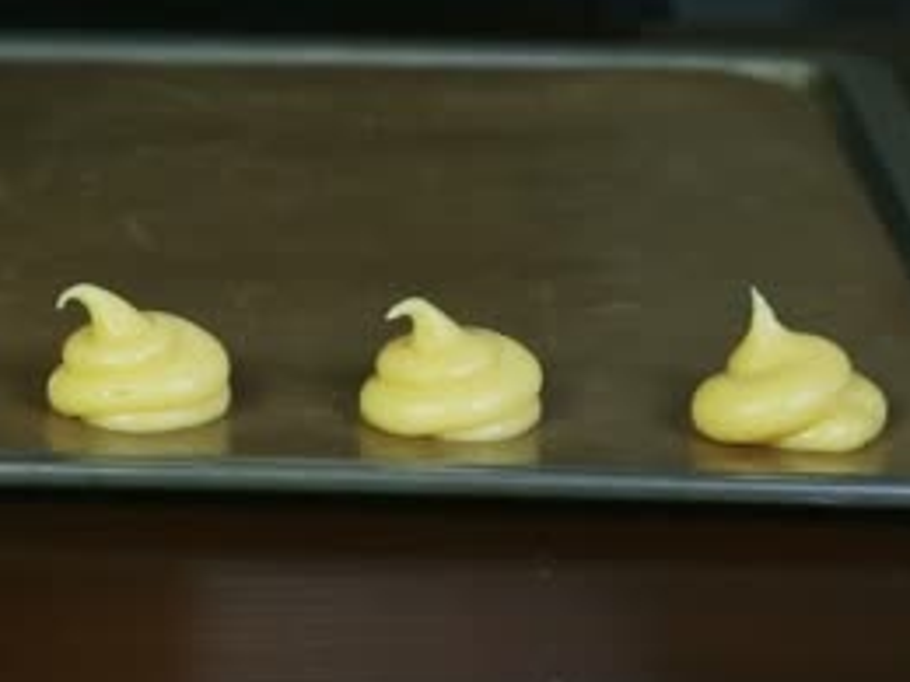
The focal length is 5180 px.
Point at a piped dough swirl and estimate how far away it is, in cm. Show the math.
Pixel: (789, 393)
Edges: (698, 386), (887, 410)
Size in pixels = sqrt((887 - 698)**2 + (410 - 386)**2) = 191 px
Real size ~ 4.2 cm
Depth = focal length * real size / size in pixels = 5180 * 4.2 / 191 = 113.9 cm
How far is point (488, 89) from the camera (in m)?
1.376
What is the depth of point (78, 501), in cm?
112.2
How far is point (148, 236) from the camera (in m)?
1.264
